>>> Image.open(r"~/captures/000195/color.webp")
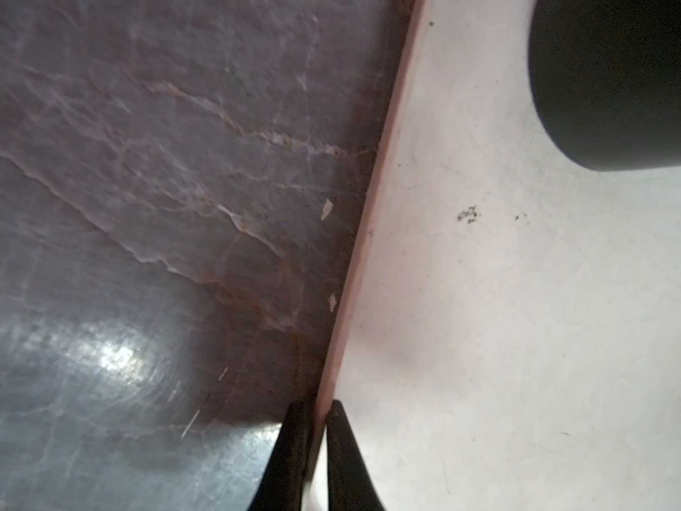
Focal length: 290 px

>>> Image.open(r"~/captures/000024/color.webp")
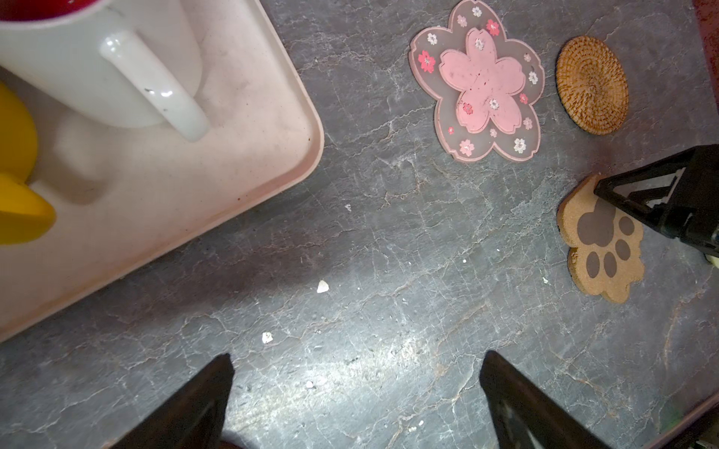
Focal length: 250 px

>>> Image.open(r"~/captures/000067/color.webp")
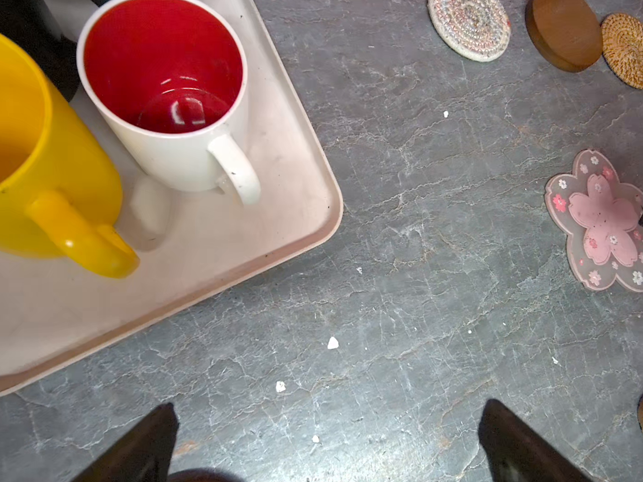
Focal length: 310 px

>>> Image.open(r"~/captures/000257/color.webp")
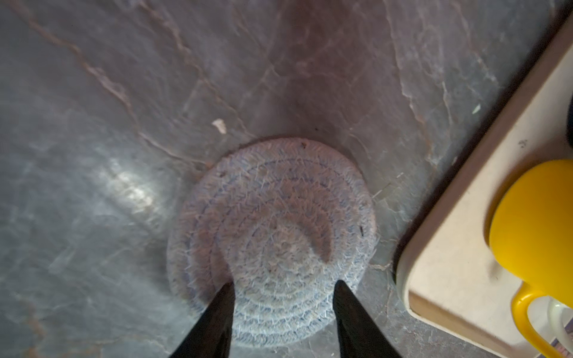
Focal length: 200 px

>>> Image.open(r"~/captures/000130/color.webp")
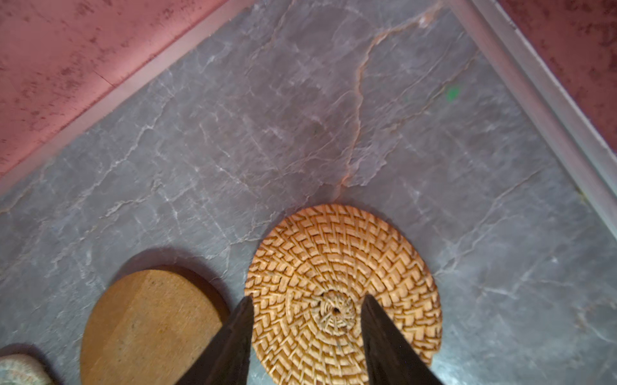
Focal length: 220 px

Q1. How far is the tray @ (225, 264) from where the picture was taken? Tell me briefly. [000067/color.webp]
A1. Approximately 23.2 cm.

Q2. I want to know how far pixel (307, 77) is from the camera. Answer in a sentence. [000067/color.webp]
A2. It's 28.5 cm away.

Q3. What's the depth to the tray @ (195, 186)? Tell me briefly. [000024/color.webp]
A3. Depth: 16.6 cm.

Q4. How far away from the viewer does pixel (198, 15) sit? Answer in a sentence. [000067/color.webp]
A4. It's roughly 18.3 cm from the lens.

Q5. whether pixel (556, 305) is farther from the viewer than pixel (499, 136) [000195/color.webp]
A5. yes

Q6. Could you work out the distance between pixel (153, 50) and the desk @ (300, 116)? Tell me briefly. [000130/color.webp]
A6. Best guess: 13.1 cm.

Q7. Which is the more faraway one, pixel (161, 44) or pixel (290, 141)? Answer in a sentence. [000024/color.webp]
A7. It's pixel (290, 141).

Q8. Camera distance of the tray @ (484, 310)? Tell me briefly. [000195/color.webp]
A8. 11.5 cm from the camera.

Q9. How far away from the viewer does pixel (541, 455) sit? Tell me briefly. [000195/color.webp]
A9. Approximately 13.8 cm.

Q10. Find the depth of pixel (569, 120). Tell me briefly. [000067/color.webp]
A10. Looks like 35.7 cm.

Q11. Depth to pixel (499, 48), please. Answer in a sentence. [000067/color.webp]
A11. It's roughly 34.3 cm from the lens.

